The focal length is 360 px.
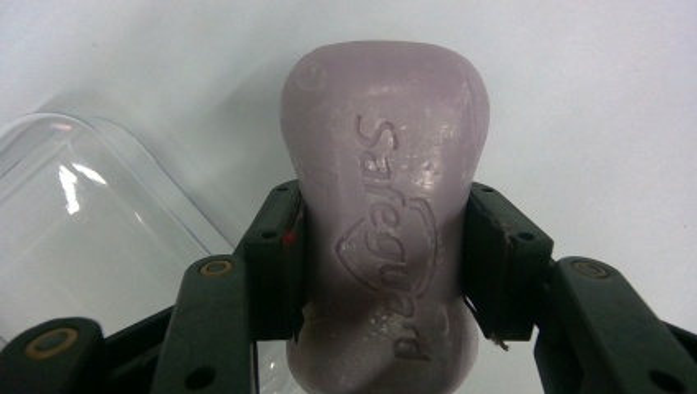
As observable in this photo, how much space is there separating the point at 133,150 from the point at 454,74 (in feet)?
0.40

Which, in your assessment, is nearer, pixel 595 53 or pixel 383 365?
pixel 383 365

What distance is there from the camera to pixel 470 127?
7.6cm

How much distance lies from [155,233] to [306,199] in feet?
0.30

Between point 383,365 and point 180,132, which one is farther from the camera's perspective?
point 180,132

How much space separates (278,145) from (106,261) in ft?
0.28

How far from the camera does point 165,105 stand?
13.6 cm

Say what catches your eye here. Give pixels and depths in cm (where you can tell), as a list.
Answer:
- pale soap bar (385, 238): 7.4 cm
- clear lid (91, 238)

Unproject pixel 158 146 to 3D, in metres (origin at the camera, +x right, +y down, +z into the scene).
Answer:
(-0.074, -0.020, 0.138)

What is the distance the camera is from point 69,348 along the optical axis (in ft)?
0.17

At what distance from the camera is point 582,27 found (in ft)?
0.46

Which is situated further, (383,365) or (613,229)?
(613,229)

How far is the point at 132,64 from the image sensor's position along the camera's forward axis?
0.13 meters

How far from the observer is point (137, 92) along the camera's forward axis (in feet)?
0.44

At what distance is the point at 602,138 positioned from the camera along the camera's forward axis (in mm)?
145

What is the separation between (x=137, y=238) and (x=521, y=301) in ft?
0.45

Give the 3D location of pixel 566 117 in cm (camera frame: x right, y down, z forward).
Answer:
(8.8, -3.2, 14.3)

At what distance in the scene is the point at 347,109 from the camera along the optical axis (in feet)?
0.23
